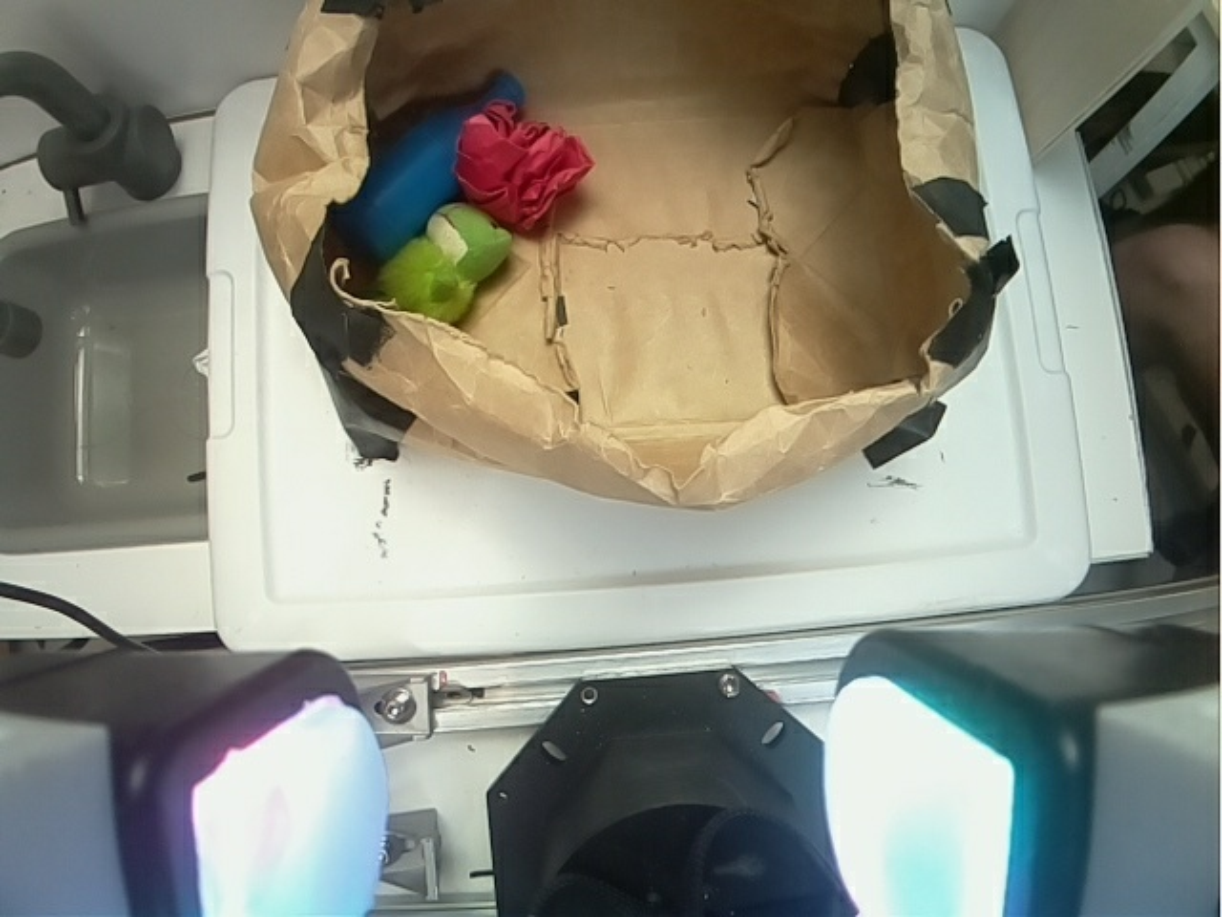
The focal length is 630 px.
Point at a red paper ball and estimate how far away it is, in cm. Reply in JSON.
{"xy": [520, 165], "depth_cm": 26.4}
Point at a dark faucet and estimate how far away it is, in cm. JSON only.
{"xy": [86, 127], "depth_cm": 28.0}
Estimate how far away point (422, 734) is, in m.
0.28
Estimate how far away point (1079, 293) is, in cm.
29.2
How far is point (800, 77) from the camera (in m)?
0.29
